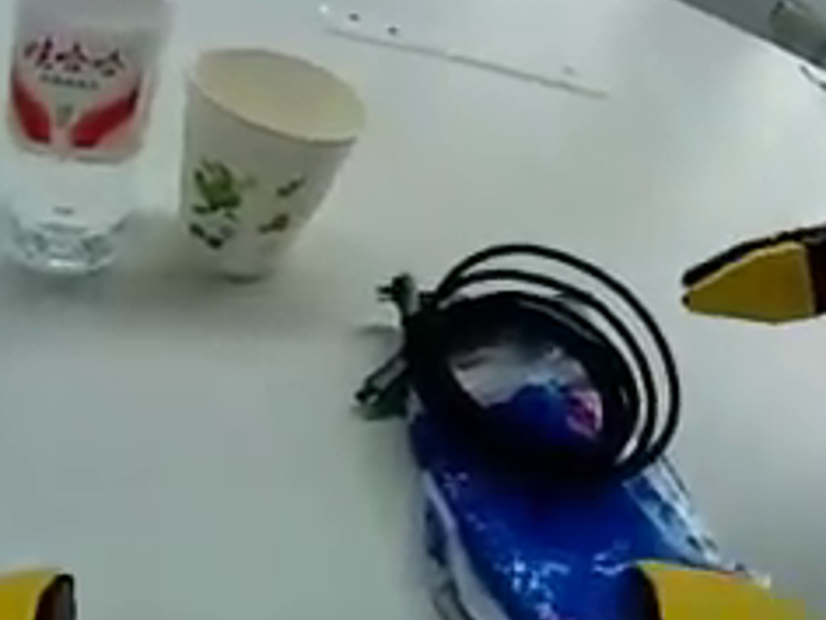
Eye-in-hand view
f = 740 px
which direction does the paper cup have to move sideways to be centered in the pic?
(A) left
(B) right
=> B
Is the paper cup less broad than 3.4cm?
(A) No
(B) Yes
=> A
